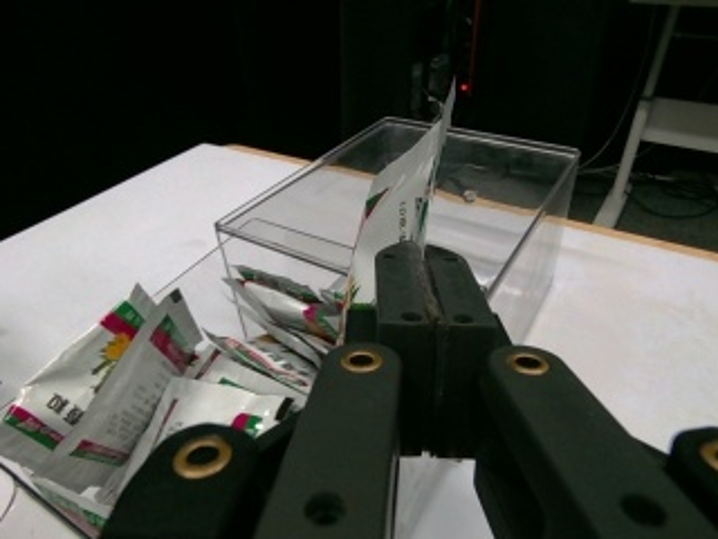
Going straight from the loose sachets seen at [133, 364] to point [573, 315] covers 29.5 cm.
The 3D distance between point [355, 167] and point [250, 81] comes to 117.5 cm.
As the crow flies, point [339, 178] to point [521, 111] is 144.8 cm.
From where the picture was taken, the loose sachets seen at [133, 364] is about 20.3 cm away.
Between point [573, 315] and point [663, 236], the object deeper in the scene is point [663, 236].
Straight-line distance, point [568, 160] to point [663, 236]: 153.9 cm.
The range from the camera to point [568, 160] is 32.5 cm.
